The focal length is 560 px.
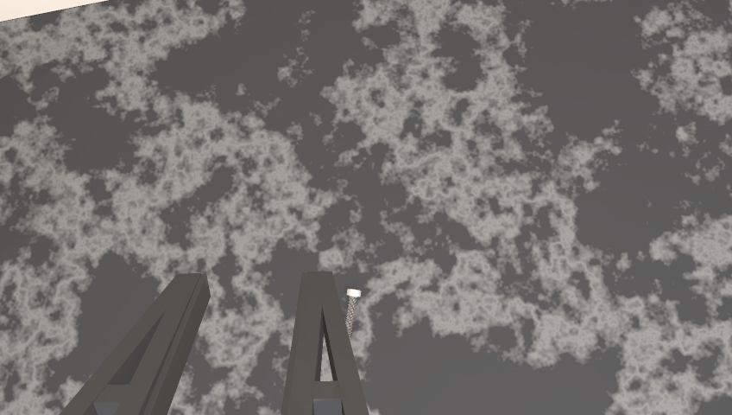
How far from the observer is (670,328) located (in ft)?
1.214

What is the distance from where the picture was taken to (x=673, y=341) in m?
0.368

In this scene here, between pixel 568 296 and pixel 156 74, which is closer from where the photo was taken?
pixel 568 296

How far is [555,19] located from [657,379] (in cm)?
25.8

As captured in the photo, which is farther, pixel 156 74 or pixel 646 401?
pixel 156 74

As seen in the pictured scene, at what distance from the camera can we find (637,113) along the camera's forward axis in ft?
1.307

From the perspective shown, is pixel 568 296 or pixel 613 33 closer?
pixel 568 296

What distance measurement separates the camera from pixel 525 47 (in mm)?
410

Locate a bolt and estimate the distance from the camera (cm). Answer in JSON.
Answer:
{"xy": [350, 309], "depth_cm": 37.1}

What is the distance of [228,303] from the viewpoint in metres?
0.382

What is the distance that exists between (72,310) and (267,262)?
0.137 m

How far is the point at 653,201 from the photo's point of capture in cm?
38.6

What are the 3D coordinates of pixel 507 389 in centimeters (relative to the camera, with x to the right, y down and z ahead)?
(9.2, 11.8, 36.6)

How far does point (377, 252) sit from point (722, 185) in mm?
242

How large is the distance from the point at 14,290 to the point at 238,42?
0.234 m

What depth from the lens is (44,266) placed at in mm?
390

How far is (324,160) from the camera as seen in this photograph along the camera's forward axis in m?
0.399

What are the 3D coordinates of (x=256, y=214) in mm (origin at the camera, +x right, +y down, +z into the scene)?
(-76, 5, 393)
